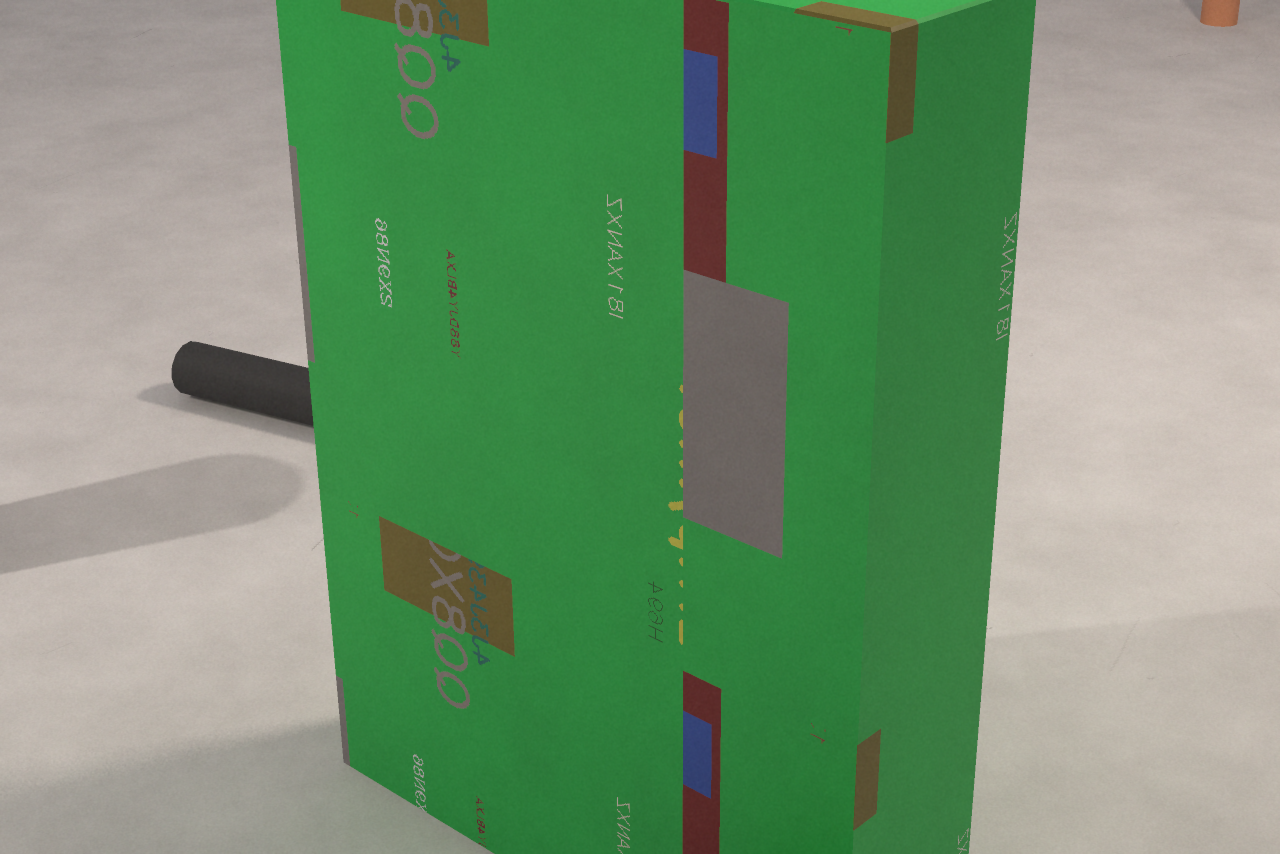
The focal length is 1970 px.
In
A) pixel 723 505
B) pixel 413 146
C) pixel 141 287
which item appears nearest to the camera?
pixel 723 505

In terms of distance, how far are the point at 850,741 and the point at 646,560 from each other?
72mm

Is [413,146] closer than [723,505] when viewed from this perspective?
No

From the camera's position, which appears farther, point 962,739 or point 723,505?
point 962,739

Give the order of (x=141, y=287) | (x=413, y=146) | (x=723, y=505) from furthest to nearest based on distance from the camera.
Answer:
(x=141, y=287) → (x=413, y=146) → (x=723, y=505)

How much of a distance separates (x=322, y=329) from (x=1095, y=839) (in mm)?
284

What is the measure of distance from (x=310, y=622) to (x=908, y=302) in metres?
0.36

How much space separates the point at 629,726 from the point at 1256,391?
1.572 feet

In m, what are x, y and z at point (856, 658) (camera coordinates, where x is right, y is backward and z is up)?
(0.052, -0.469, -0.055)

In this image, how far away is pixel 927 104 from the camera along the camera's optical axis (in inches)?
16.54

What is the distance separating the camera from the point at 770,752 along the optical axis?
50.1 cm

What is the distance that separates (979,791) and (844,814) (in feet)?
0.51

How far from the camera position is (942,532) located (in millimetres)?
479

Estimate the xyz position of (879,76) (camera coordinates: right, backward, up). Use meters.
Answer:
(0.050, -0.408, 0.073)

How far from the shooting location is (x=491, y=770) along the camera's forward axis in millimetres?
591

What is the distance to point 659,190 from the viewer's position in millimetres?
463

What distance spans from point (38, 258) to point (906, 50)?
773 mm

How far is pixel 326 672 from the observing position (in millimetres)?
699

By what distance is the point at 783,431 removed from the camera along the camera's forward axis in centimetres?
46.1

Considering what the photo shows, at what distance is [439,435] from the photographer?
21.79 inches

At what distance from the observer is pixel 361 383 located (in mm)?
571

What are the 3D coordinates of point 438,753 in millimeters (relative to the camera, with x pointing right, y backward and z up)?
(-62, -607, -101)
